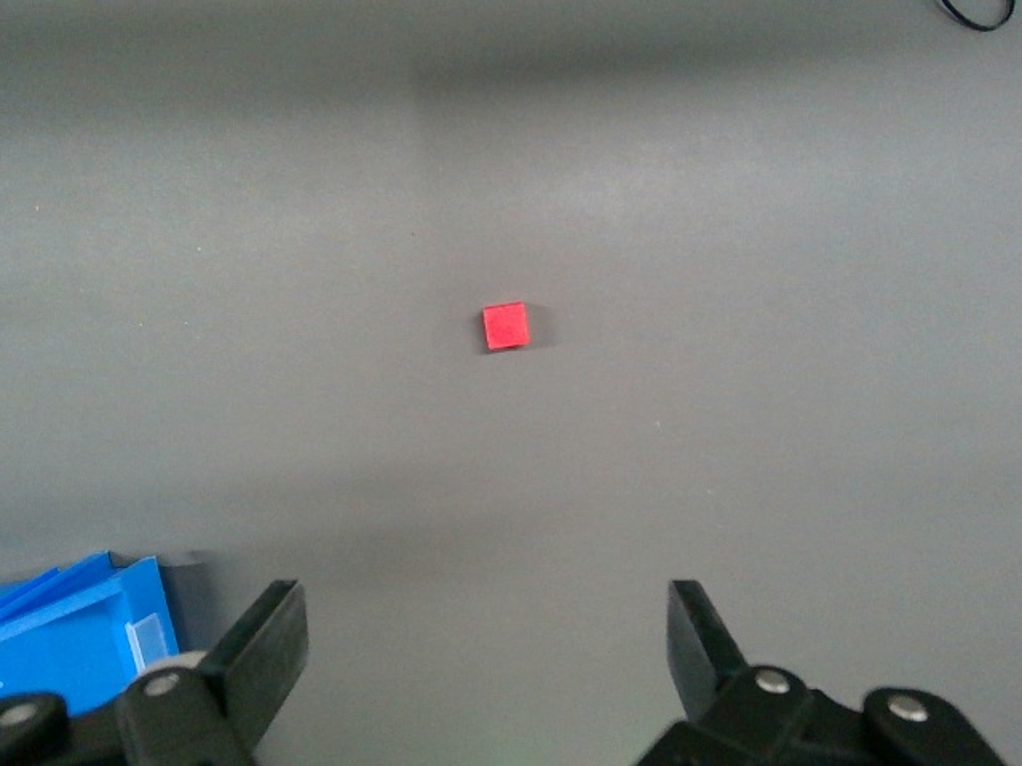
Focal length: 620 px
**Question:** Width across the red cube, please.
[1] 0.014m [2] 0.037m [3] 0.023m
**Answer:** 2

